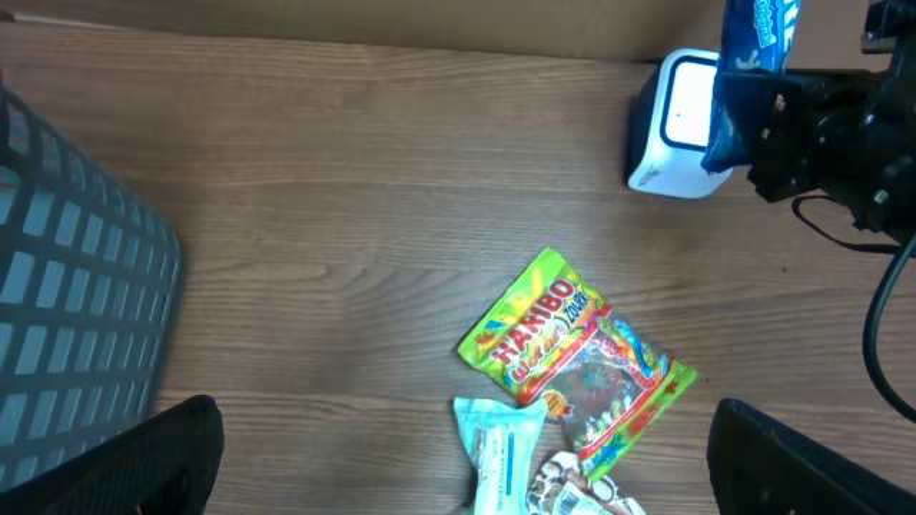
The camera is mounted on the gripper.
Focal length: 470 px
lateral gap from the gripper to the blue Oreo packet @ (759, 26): right: 208 millimetres
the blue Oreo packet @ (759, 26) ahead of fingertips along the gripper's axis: 288 millimetres
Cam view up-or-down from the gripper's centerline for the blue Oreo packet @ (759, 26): up
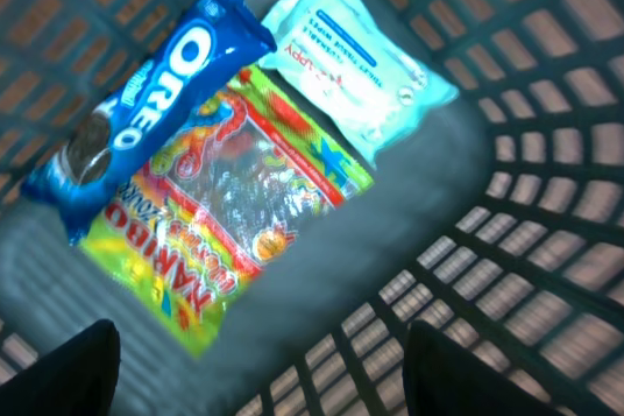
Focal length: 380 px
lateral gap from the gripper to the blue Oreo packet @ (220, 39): left: 22 millimetres
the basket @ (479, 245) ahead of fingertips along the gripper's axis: 132 millimetres
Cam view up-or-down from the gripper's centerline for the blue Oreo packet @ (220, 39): up
